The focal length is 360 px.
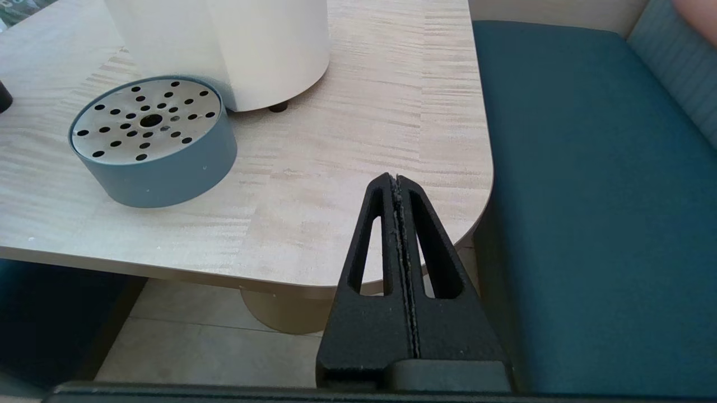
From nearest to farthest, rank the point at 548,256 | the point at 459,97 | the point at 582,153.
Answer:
the point at 459,97 → the point at 548,256 → the point at 582,153

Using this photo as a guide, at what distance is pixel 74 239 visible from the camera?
27.9 cm

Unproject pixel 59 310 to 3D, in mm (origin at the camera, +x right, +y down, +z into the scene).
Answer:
(-630, 222, 748)

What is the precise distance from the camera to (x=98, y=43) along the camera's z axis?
1.597ft

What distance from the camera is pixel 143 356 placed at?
0.933m

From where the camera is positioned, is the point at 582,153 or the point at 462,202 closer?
the point at 462,202

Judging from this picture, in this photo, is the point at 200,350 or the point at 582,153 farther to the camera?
the point at 200,350

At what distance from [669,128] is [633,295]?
514 mm

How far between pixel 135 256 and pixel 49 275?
0.645m

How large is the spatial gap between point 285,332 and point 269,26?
0.841 metres

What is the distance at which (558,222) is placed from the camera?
66.9 cm

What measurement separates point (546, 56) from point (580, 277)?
0.745m

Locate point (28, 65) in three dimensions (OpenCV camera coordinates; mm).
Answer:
(-415, -173, 447)

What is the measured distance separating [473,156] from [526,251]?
364 millimetres

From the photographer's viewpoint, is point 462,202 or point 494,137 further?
point 494,137

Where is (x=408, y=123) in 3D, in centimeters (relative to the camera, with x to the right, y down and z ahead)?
(5.0, -8.4, 37.7)

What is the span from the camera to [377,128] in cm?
37.2

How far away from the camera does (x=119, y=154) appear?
272 millimetres

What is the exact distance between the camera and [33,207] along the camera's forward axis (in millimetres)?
300

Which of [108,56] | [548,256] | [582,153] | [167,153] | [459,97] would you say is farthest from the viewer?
[582,153]

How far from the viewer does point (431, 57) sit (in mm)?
462

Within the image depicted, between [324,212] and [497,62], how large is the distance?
3.099 ft

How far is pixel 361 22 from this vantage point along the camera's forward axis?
1.723 feet
